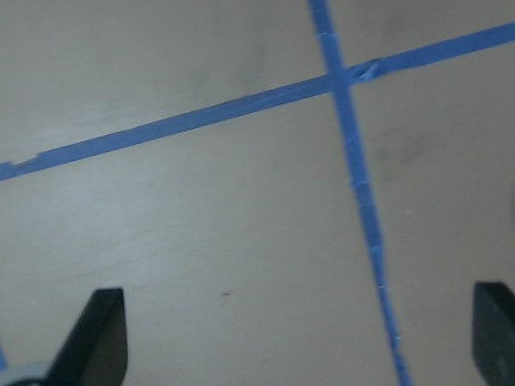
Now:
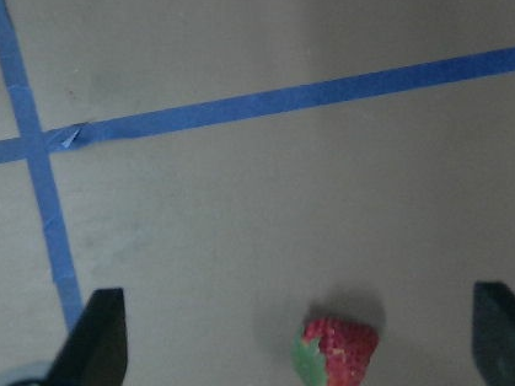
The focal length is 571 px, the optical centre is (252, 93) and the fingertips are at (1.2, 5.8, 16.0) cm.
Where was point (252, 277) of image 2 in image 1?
[513, 168]
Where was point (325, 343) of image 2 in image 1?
out of view
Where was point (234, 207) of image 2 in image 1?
[499, 114]
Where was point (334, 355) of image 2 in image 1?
out of view
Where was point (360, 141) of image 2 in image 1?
out of view
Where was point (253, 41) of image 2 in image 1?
out of view
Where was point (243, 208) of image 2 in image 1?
[507, 114]
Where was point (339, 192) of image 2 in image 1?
out of view
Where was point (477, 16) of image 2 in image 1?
out of view
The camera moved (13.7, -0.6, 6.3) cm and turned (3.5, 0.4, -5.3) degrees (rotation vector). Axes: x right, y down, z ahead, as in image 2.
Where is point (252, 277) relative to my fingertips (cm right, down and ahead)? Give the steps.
Match in image 1: (513, 168)
Lens distortion: small
With the camera's turn undone = (513, 168) rotated by (-3.5, -0.4, 5.3) degrees = (501, 227)
Shift in x = 501 − 252 = 249 px
Pixels from centre = 501 − 252 = 249 px
Depth = (focal length × move right − pixels from centre × move ahead) ÷ shift = (571 × 13.7 − 249 × 6.3) ÷ 249 = (7822.7 − 1568.7) ÷ 249 = 6254 ÷ 249 = 25.1 cm
Right of the camera = (x − centre x) × depth ÷ focal length = (252 − 252) × 25.1 ÷ 571 = 0.0 cm
Down from the camera = (y − centre y) × depth ÷ focal length = (277 − 93) × 25.1 ÷ 571 = 8.1 cm
Offset = (right, down, depth) − fingertips = (0.0, 8.1, 25.1) − (1.2, 5.8, 16.0) = (-1.2, 2.3, 9.1) cm
Between the fingers? no
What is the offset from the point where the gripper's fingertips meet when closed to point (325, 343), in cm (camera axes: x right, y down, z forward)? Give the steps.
Match in image 1: out of view, so can't triangulate
Depth by eye ≈ 22.8 cm
Right of the camera = (x − centre x) × depth ÷ focal length = (325 − 252) × 22.8 ÷ 571 = 2.9 cm
Down from the camera = (y − centre y) × depth ÷ focal length = (343 − 93) × 22.8 ÷ 571 = 10.0 cm
Offset = (right, down, depth) − fingertips = (2.9, 10.0, 22.8) − (1.2, 5.8, 16.0) = (1.7, 4.2, 6.8) cm
Between the fingers? no
